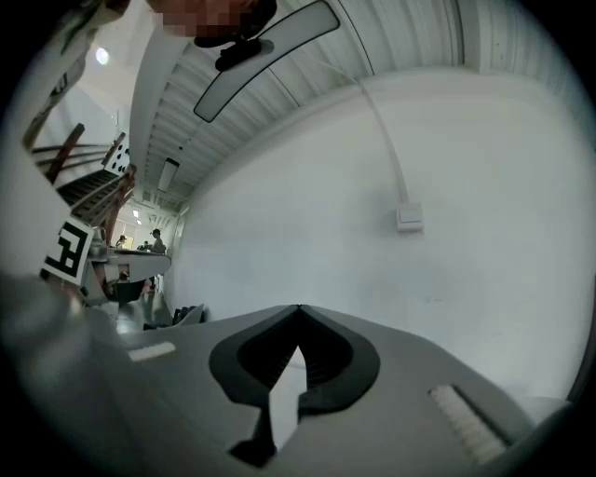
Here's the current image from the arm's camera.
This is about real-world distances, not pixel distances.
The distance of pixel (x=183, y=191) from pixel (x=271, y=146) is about 2717 mm.
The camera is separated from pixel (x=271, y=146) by 1052 mm.
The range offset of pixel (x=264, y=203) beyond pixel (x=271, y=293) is 211 mm.
